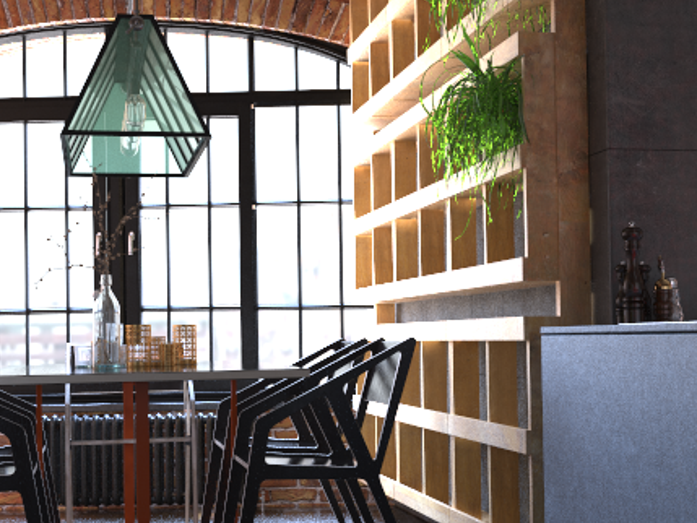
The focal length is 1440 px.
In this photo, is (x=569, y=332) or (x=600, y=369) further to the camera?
(x=569, y=332)

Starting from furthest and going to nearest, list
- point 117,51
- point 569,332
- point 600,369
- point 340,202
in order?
point 340,202 → point 117,51 → point 569,332 → point 600,369

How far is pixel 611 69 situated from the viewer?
4052 mm

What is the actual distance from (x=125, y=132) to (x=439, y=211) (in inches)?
56.1

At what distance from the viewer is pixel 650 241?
4.04m

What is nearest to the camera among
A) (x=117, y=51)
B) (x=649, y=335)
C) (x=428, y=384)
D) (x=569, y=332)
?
(x=649, y=335)

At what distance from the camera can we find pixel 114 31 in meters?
4.58

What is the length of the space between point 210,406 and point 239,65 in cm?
3853

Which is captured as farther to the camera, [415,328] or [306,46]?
[306,46]

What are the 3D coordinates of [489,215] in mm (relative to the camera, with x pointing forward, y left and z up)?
(4535, -447, 146)

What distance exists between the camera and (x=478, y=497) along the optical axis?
5010 millimetres

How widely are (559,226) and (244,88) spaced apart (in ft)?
135

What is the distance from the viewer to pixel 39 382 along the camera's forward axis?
3.96m

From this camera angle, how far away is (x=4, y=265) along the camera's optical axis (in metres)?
43.3

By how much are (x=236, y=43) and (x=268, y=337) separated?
909cm

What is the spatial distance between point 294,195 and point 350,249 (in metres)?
2.37

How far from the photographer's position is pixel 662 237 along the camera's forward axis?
4050 mm

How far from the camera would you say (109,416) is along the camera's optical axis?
277 inches

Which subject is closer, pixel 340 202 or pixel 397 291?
pixel 397 291

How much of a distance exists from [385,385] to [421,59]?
1.42 metres

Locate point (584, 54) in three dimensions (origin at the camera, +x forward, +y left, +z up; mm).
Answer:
(4194, -690, 607)

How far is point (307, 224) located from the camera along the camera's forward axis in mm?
44813

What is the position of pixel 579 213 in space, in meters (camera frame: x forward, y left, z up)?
(4.17, -0.67, 0.14)
